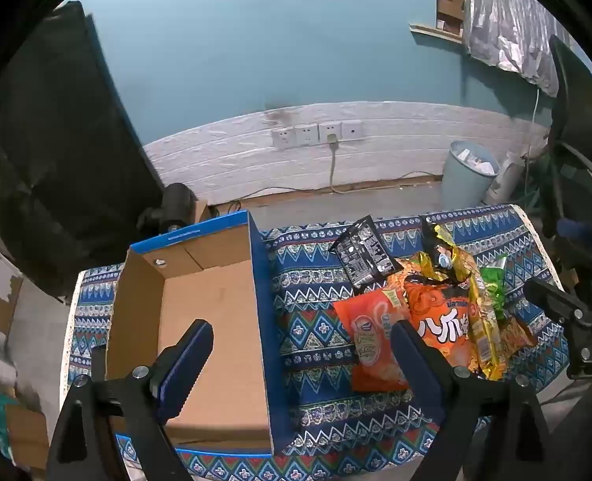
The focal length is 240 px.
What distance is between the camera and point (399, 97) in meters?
0.718

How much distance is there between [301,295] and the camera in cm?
35.3

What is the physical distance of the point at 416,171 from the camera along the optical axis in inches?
39.24

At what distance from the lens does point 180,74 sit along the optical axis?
0.582 meters

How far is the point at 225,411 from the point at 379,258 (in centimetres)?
32.1

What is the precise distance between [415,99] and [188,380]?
3.280 feet

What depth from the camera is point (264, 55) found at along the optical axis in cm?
58.7

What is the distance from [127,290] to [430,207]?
1.109 metres

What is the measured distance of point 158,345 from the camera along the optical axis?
34.0cm

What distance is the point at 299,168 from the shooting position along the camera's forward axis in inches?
37.45

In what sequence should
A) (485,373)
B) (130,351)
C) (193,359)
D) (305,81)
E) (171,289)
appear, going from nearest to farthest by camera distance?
(193,359) → (485,373) → (130,351) → (171,289) → (305,81)

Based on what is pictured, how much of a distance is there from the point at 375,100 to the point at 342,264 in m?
0.685

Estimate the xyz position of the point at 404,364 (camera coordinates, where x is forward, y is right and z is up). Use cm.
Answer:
(8.5, 4.6, -5.2)

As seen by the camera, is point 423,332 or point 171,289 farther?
point 171,289

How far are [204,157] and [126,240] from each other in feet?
1.403

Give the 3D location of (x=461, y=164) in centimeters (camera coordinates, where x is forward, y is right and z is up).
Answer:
(71.1, 61.1, 29.4)

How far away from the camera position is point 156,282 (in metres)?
0.397

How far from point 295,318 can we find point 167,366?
27.3 cm

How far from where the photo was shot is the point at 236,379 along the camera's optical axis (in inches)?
11.95

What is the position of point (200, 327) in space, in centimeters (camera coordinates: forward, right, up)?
(9.4, -4.2, -3.7)

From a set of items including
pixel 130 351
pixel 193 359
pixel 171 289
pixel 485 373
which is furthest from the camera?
pixel 171 289

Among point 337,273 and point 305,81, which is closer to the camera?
point 337,273
